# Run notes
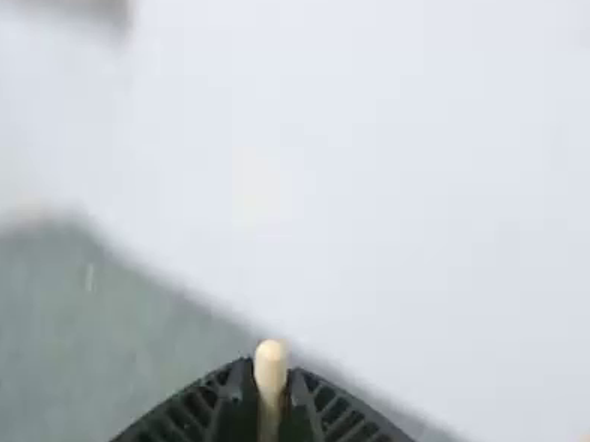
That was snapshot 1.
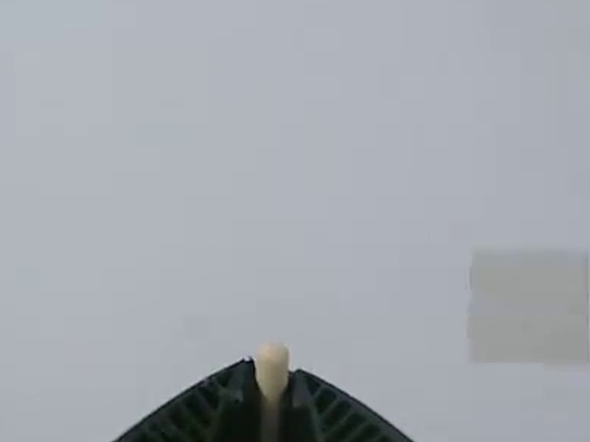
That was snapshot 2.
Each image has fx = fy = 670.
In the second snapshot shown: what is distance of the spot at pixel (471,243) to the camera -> 0.352 metres.
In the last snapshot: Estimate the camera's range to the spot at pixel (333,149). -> 0.374 metres.
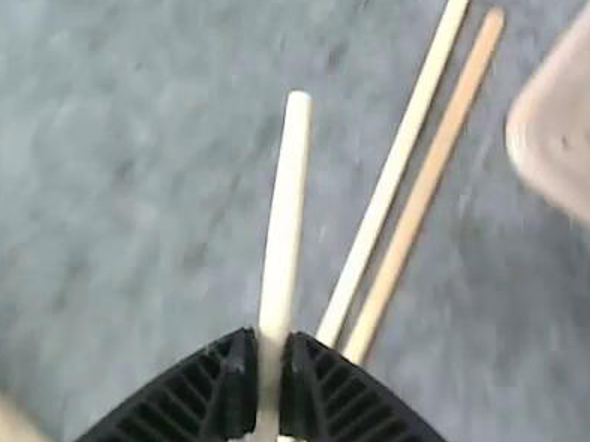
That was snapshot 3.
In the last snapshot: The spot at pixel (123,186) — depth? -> 0.213 metres.
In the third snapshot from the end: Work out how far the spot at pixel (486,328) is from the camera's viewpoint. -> 0.484 metres.
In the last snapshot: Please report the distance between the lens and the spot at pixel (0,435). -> 0.213 metres.
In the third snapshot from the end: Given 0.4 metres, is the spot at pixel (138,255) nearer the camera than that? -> No.
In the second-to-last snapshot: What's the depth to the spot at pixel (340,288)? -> 0.368 metres.
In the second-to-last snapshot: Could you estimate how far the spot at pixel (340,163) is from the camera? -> 0.372 metres.
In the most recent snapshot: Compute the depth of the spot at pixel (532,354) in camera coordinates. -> 0.208 metres.
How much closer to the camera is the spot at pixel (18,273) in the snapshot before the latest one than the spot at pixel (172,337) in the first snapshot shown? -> 0.163 metres.
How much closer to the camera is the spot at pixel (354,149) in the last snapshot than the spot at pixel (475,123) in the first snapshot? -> 0.219 metres.
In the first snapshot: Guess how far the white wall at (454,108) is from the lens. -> 0.433 metres.
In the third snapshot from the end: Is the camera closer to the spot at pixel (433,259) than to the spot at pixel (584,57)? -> No.
